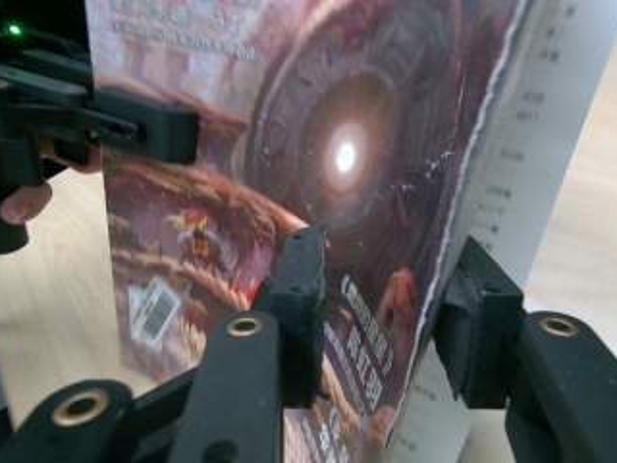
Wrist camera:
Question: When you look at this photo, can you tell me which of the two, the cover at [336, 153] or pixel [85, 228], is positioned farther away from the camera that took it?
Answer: Pixel [85, 228].

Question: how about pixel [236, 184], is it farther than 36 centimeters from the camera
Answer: no

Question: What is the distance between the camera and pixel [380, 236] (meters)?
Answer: Close to 0.098 meters.

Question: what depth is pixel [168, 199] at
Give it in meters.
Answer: Somewhere near 0.187 meters.

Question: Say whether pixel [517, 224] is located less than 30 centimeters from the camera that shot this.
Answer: yes

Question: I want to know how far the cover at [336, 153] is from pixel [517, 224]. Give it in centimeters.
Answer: Roughly 6.1 centimeters in a straight line.

